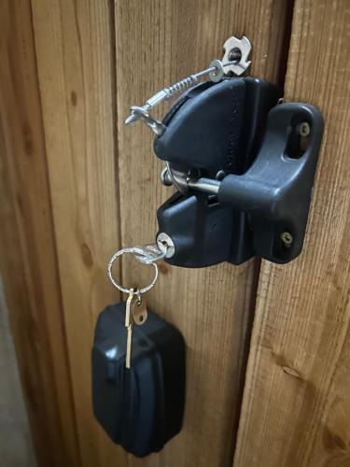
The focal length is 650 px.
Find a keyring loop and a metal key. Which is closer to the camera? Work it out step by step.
Keyring loop: pixel (120, 254), depth ≈ 39.3 cm
Metal key: pixel (130, 324), depth ≈ 43.6 cm
Comparison: 39.3 < 43.6
Answer: keyring loop
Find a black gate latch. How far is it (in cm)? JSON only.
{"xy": [234, 165], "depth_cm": 36.7}
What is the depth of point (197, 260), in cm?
38.2
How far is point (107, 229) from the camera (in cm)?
52.1
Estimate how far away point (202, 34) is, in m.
0.378
